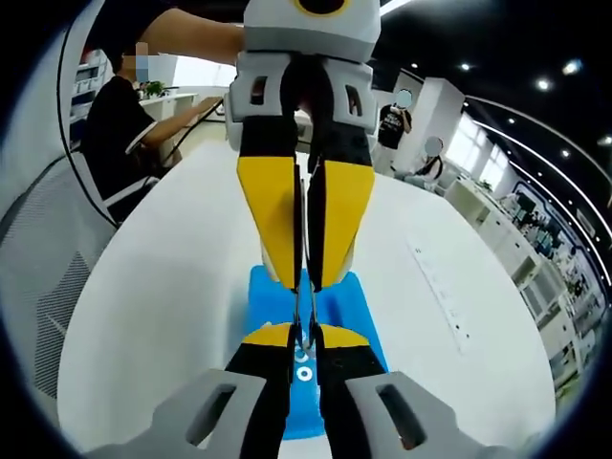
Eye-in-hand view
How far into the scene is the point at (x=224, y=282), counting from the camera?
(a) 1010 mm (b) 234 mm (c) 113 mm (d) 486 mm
(b) 234 mm
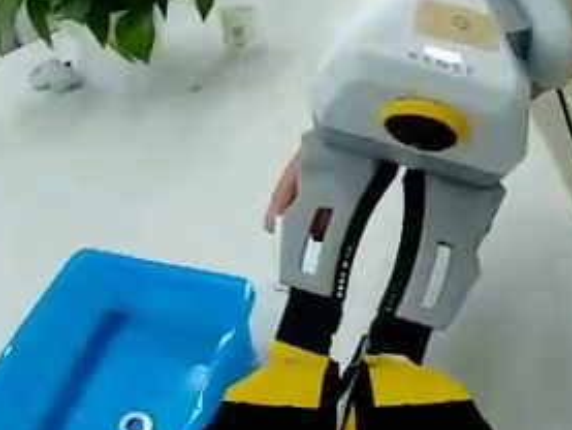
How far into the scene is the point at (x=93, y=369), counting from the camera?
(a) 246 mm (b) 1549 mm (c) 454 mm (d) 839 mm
(a) 246 mm
